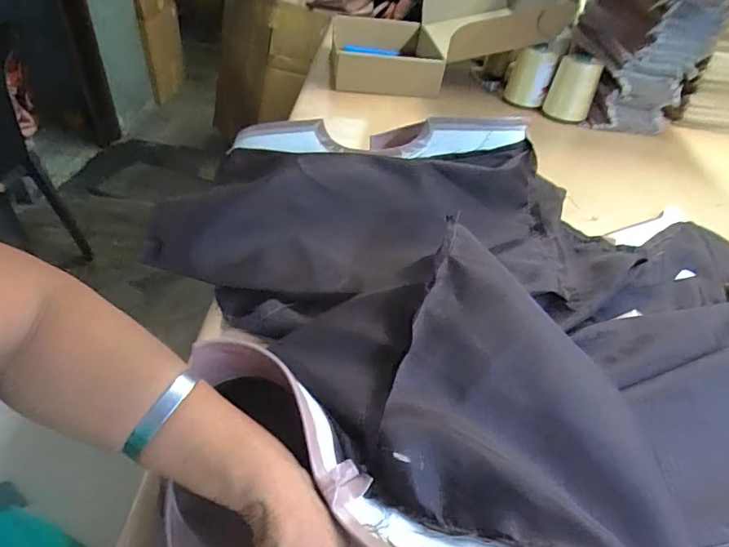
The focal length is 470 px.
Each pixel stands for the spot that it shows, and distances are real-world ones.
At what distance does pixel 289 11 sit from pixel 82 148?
1.318 m

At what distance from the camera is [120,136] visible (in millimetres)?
2483

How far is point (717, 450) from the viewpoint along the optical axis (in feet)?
1.136

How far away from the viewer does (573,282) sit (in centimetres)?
50.0

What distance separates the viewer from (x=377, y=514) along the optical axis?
0.926ft

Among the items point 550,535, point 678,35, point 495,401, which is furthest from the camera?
point 678,35

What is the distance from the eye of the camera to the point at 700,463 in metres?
0.338

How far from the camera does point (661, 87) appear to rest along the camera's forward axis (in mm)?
827

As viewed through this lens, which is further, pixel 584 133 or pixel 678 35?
pixel 584 133

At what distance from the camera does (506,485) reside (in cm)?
28.1

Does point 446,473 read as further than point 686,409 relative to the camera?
No

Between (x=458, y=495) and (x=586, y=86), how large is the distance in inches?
32.07

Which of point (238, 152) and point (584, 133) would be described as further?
point (584, 133)

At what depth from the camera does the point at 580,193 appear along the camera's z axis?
70.1 cm

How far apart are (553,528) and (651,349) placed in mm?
235

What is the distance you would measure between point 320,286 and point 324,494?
216mm

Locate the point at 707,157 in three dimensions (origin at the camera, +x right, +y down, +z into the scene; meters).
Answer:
(0.617, -0.209, 0.839)

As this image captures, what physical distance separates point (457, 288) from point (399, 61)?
25.68 inches

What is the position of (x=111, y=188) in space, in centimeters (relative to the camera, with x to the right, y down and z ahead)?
(-113.8, -38.3, 209.5)

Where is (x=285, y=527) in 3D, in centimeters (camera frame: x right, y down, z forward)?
(-4.3, 13.9, 25.4)

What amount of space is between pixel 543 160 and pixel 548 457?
583 millimetres

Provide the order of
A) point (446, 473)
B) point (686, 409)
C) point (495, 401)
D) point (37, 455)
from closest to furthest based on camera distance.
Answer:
1. point (446, 473)
2. point (495, 401)
3. point (686, 409)
4. point (37, 455)

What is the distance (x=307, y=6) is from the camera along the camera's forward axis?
6.132 ft
